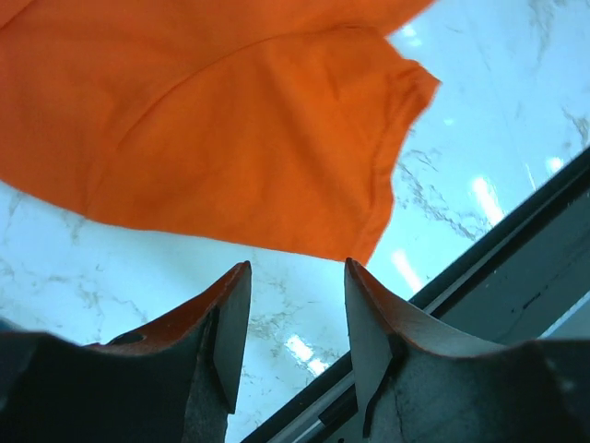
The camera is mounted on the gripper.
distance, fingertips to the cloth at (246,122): 0.117m
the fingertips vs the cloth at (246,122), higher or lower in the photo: lower
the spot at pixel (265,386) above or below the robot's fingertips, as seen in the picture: below
